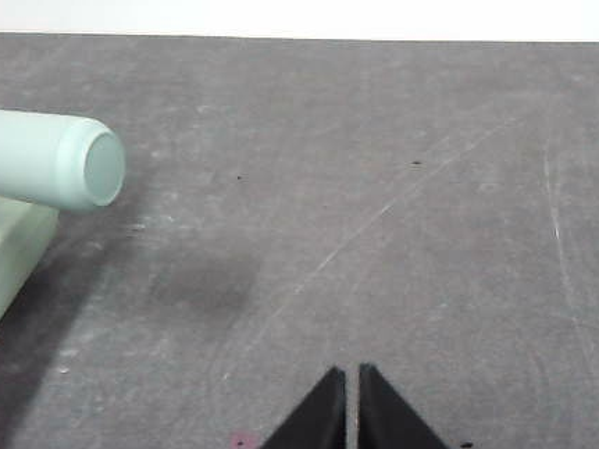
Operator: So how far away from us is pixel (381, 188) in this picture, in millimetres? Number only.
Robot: 418
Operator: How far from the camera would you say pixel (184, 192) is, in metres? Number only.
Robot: 0.416
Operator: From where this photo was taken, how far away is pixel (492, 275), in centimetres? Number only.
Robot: 33.7
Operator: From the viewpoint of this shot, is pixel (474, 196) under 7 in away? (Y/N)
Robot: N
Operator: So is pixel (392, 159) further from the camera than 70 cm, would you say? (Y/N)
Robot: N
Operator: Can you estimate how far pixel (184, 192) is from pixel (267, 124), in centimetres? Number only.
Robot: 11.8
